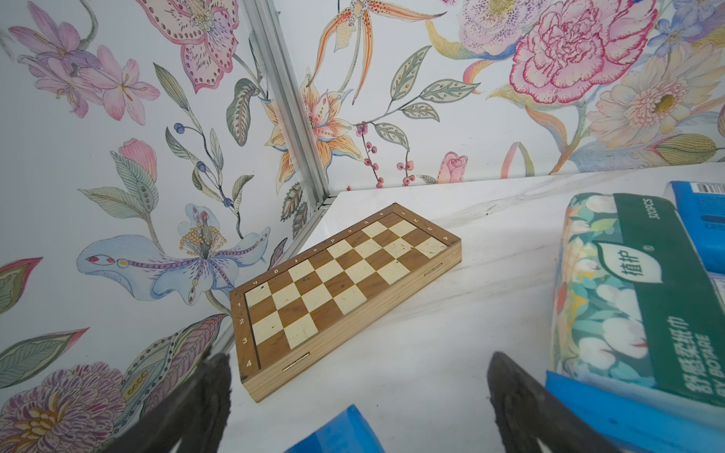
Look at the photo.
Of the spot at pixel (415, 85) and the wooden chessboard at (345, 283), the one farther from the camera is the spot at pixel (415, 85).
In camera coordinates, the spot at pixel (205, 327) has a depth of 341 mm.
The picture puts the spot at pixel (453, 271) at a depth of 288 mm.
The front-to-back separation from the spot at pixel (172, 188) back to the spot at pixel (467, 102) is 117 mm.
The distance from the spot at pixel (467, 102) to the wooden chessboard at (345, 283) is 344 mm.
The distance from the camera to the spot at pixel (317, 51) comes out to 443 mm.
